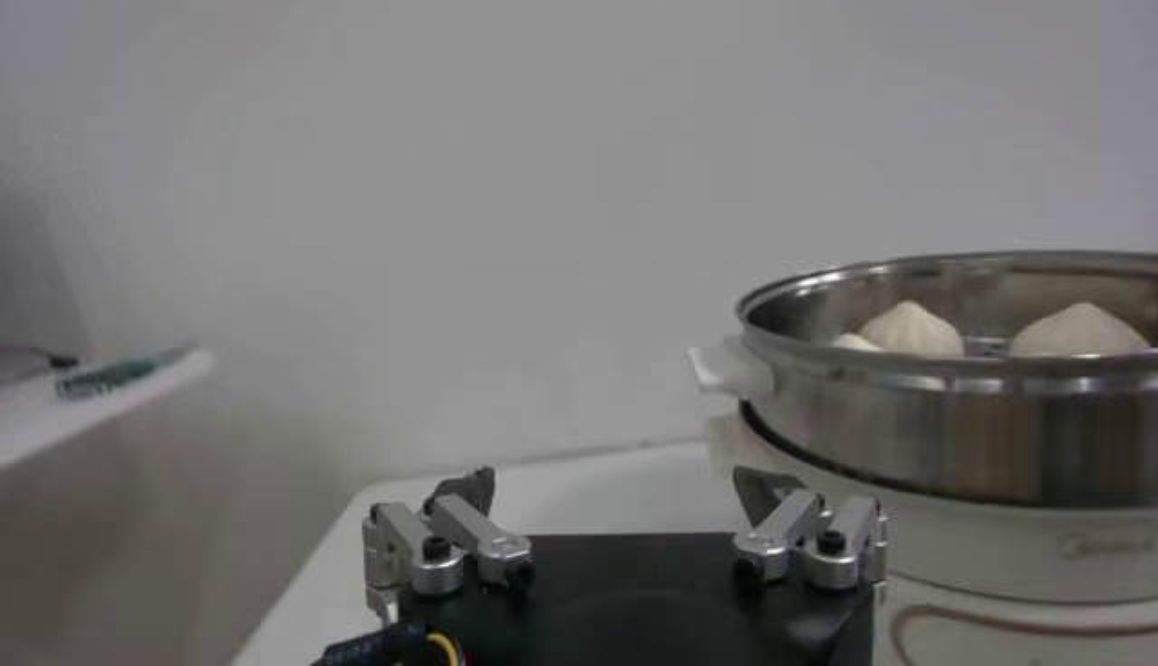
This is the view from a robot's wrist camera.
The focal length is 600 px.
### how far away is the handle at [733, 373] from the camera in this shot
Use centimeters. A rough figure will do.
37 cm.

